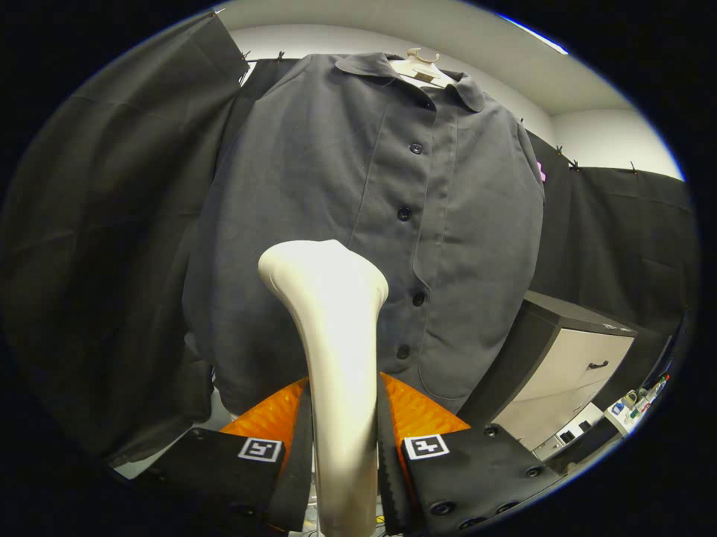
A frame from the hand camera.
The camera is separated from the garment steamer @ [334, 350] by 113 mm.
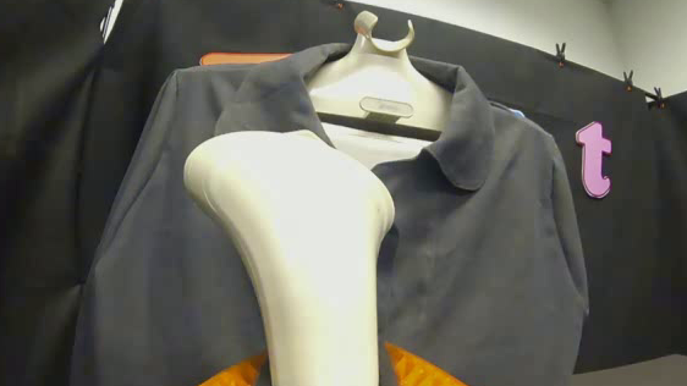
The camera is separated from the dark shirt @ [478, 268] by 346 mm.
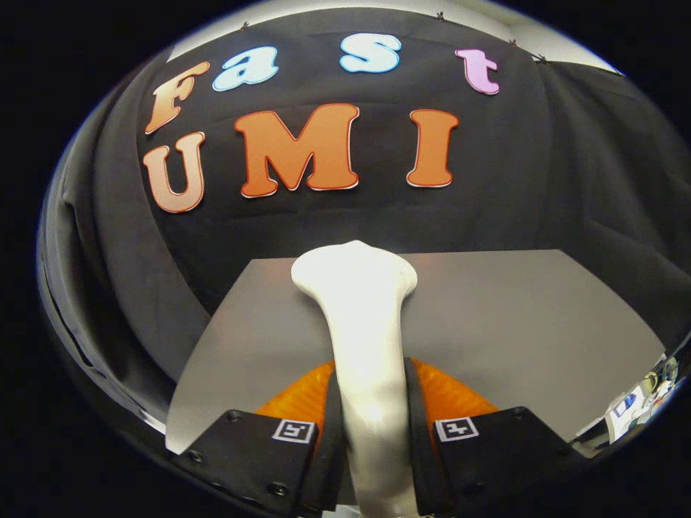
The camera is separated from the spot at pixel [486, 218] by 845 mm.
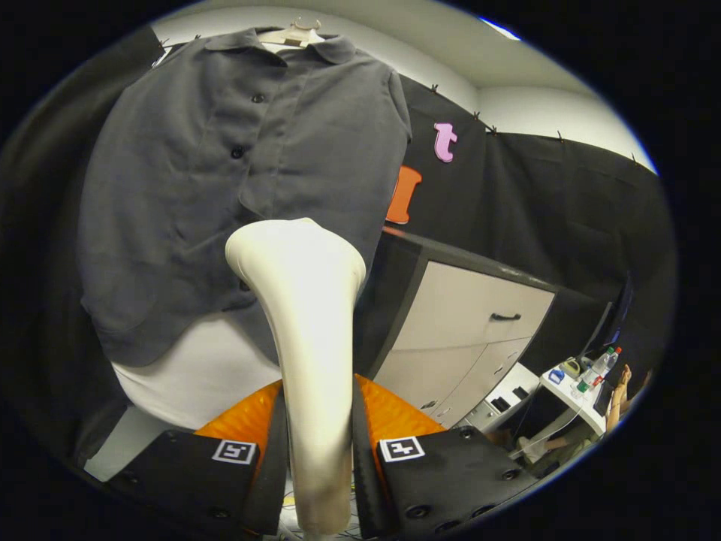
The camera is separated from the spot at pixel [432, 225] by 1363 mm.
